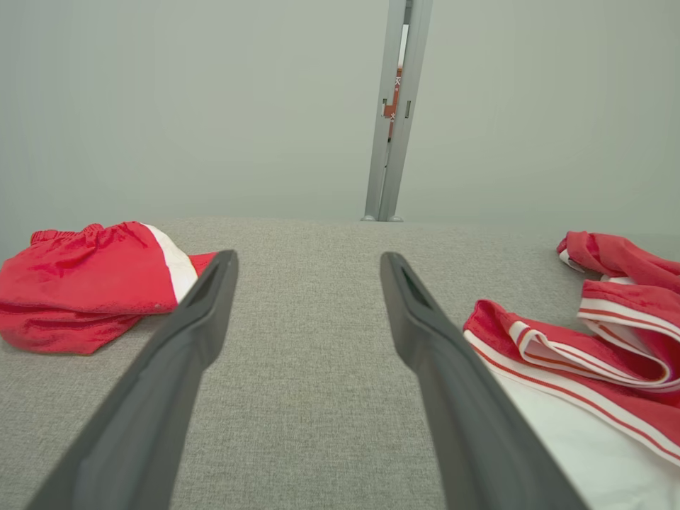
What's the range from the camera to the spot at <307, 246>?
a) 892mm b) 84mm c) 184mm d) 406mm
d
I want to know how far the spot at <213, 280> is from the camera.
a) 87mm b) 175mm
a
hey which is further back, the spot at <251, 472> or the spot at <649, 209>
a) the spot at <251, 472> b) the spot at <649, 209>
b
